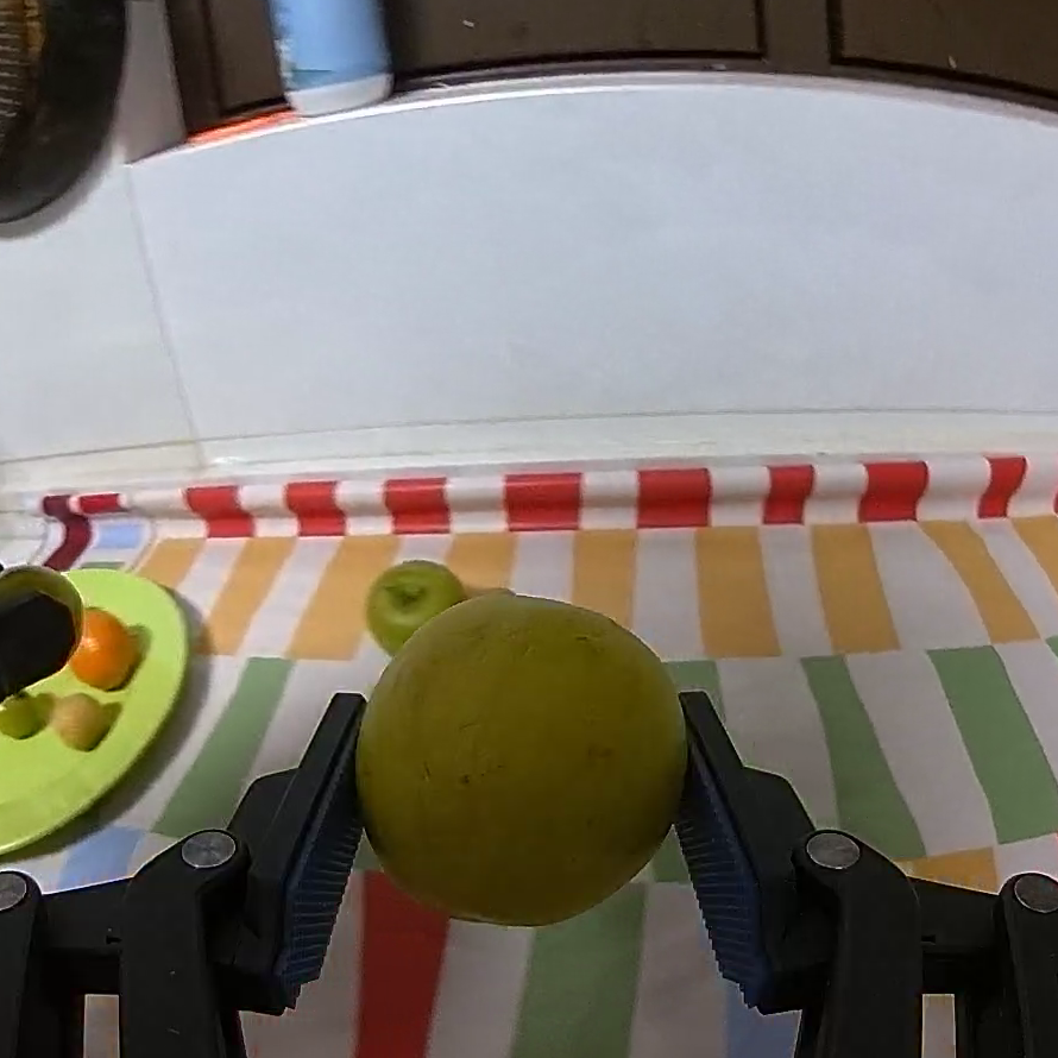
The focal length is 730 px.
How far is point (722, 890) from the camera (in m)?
0.08
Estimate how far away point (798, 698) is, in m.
0.30
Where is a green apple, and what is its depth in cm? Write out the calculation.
Position in the image: (411, 593)
Edge pixels: (369, 628), (446, 568)
Size in pixels = sqrt((446 - 369)**2 + (628 - 568)**2) = 98 px
True size ~ 4.5 cm
Distance = focal length * true size / size in pixels = 730 * 4.5 / 98 = 33.5 cm
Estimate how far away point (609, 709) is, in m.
0.09
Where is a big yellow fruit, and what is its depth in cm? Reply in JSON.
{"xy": [523, 732], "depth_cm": 8.8}
